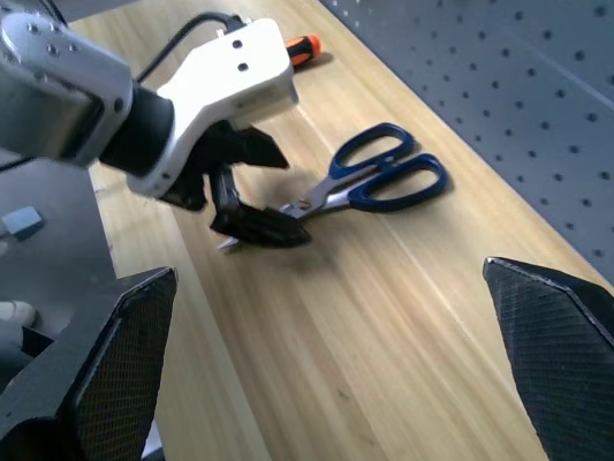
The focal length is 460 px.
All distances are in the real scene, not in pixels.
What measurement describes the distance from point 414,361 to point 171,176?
0.181 m

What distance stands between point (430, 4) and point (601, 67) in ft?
0.510

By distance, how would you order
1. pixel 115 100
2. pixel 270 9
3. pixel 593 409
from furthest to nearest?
1. pixel 270 9
2. pixel 115 100
3. pixel 593 409

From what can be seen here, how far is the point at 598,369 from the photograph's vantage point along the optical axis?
6.8cm

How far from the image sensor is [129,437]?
7.1 centimetres

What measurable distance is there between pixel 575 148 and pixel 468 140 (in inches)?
3.77

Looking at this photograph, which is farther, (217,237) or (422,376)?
(217,237)

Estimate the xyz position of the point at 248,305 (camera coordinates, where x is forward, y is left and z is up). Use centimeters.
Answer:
(30.7, 4.0, -5.1)

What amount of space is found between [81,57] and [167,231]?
155 mm

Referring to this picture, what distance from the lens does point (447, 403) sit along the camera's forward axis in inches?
10.13

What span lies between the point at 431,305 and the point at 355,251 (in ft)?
0.211

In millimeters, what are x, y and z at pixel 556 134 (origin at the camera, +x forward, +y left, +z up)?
(299, -161, 62)

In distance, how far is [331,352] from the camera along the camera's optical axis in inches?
11.11

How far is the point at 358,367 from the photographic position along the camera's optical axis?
0.274 metres

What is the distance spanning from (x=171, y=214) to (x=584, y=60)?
293 millimetres

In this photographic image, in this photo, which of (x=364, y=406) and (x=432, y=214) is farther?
(x=432, y=214)

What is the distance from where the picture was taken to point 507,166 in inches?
13.68

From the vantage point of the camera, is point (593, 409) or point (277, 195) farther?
point (277, 195)

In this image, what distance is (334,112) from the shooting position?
0.410m

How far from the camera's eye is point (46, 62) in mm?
207

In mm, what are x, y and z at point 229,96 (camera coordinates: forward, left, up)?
(243, 41, 71)

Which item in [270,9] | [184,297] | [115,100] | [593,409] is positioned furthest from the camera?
[270,9]

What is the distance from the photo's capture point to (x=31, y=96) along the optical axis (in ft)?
0.673
